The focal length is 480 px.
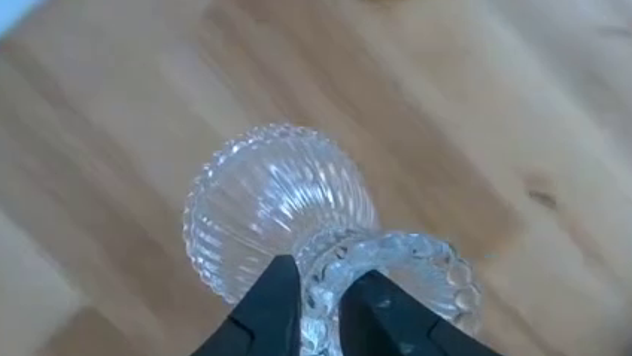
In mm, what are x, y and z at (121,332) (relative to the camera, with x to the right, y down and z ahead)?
(-84, 67, 201)

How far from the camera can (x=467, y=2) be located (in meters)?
0.232

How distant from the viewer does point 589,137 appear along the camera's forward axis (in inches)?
9.67

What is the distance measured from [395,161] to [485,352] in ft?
0.535

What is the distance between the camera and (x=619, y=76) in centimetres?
24.9

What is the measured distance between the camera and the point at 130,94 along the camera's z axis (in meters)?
0.200

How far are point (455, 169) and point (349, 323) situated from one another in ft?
0.523

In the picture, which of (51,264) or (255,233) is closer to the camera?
(255,233)

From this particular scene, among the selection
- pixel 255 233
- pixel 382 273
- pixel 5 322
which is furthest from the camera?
pixel 5 322

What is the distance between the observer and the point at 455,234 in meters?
0.231

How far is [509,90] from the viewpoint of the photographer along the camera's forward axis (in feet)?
0.776

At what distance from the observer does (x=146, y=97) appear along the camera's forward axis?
0.201 metres

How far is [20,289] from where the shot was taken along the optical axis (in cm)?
19.2

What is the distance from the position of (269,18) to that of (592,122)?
165 mm

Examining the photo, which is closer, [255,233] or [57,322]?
[255,233]

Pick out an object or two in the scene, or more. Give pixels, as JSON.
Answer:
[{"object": "beaded top ring", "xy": [404, 282]}]

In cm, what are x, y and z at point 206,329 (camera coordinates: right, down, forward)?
(-4.8, 6.7, 20.6)

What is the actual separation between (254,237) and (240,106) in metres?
0.075
